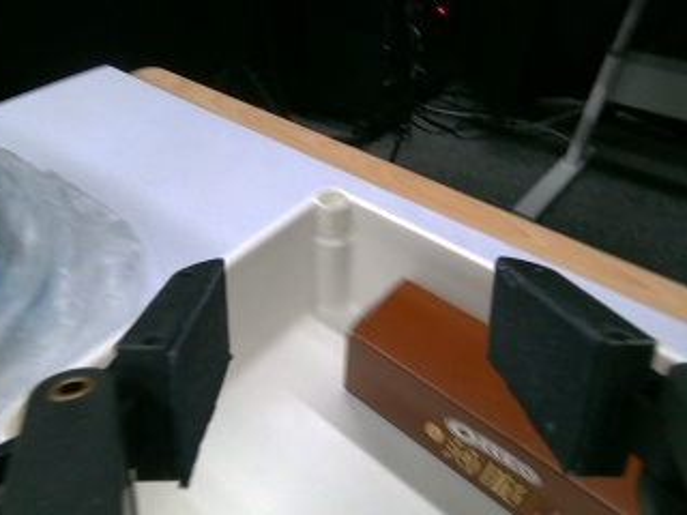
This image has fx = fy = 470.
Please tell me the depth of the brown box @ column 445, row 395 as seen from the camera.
20.4 centimeters.

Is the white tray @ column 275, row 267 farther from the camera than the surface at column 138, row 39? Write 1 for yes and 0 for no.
0

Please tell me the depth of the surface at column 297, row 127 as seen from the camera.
50.4 centimeters.

